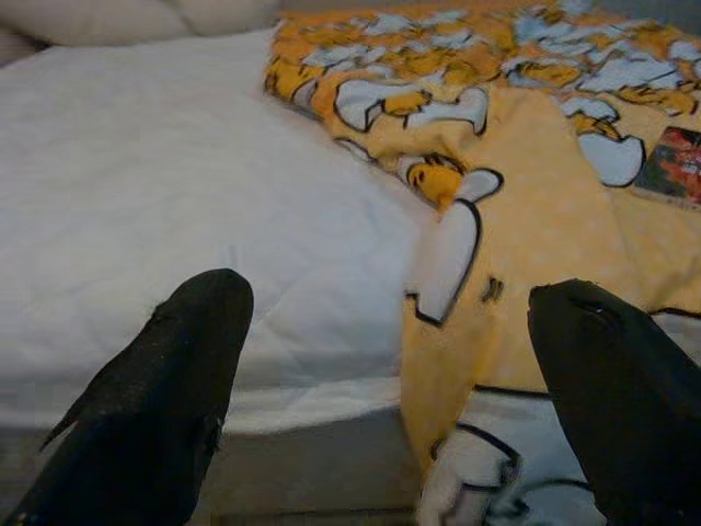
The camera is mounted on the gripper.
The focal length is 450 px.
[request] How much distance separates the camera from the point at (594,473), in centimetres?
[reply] around 7.5 centimetres
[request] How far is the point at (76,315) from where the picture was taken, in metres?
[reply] around 0.411 metres
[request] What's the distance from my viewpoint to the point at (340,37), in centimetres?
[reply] around 106.0 centimetres
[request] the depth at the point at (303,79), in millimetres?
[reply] around 681 millimetres
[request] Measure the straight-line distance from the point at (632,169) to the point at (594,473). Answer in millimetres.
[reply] around 508 millimetres
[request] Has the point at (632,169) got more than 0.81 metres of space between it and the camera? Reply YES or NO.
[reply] NO
